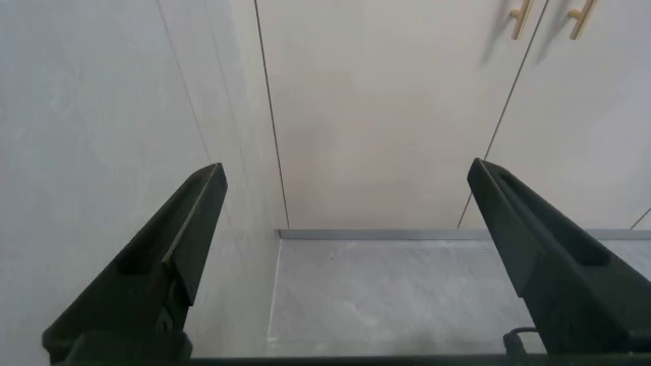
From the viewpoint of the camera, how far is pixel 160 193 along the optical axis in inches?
10.16

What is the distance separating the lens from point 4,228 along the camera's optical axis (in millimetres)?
136

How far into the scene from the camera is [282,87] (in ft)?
1.77

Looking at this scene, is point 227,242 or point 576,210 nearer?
point 227,242

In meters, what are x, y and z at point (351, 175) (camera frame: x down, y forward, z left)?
(-0.023, 0.674, -0.054)

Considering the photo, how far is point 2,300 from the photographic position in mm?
137

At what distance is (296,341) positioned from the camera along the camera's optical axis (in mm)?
731

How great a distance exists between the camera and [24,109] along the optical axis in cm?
14.2

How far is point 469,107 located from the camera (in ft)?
1.85

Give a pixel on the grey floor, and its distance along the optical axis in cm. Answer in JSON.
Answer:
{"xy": [387, 295], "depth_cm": 80.2}

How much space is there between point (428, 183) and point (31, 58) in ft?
2.13

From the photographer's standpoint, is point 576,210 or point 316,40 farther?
point 576,210

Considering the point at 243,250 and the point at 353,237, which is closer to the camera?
the point at 243,250

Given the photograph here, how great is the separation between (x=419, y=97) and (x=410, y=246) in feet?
1.55

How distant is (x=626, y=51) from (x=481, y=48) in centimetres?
23.0

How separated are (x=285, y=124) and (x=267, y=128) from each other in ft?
0.11

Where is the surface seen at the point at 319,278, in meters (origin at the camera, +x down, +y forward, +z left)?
(0.231, 0.836, 0.012)

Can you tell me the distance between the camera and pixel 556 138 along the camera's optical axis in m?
0.62
